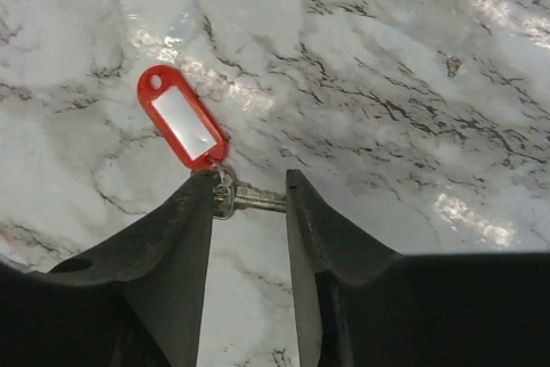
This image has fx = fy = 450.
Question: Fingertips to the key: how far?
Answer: Distance is 4.2 centimeters.

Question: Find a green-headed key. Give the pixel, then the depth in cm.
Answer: This photo doesn't show any green-headed key.

